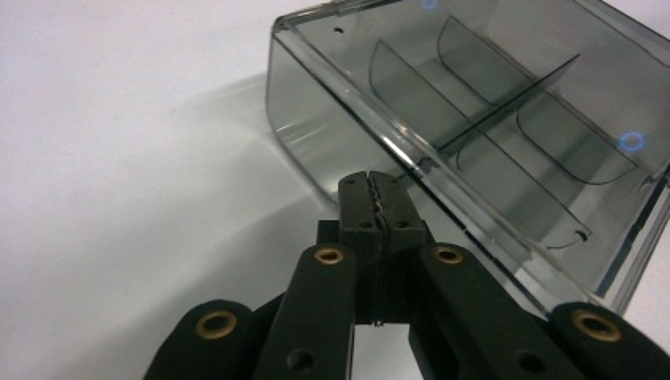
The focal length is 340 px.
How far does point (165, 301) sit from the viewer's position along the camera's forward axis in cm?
10.4

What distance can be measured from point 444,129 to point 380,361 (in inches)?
4.39

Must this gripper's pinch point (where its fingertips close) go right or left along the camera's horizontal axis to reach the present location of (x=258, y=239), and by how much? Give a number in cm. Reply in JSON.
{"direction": "left", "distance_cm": 3.7}

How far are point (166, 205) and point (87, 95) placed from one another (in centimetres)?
6.0

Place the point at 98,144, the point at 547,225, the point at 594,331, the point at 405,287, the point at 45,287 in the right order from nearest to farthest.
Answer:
the point at 594,331 < the point at 405,287 < the point at 45,287 < the point at 98,144 < the point at 547,225

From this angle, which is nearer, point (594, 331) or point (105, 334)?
point (594, 331)

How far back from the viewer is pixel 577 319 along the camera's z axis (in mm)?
57

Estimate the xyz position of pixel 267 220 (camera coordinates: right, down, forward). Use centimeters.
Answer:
(-2.5, 1.1, 12.7)

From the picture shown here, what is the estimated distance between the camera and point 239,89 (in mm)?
158

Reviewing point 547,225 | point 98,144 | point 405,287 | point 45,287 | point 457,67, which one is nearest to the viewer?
point 405,287

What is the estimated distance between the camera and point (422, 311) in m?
0.069

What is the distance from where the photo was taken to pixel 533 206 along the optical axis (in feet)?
0.526

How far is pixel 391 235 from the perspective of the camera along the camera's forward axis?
0.248 feet

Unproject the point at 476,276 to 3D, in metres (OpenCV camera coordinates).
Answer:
(0.027, 0.016, 0.064)

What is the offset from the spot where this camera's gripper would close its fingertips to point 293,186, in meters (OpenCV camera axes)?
(-0.026, -0.009, 0.024)

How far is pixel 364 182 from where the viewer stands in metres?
0.096

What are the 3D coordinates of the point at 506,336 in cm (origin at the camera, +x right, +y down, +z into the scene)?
(2.5, 2.2, 5.0)

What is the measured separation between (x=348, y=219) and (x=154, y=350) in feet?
0.228

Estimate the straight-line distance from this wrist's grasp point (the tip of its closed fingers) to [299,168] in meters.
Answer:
0.041

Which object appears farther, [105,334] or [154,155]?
[154,155]

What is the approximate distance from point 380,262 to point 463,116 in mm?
129

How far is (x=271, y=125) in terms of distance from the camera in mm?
151

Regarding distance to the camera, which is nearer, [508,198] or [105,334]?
[105,334]

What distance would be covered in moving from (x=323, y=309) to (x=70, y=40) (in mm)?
168

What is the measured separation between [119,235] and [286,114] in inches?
2.91

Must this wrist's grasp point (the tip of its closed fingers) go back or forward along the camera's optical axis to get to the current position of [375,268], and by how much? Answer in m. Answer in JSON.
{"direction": "back", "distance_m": 0.037}

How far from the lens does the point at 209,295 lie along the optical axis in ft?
0.356
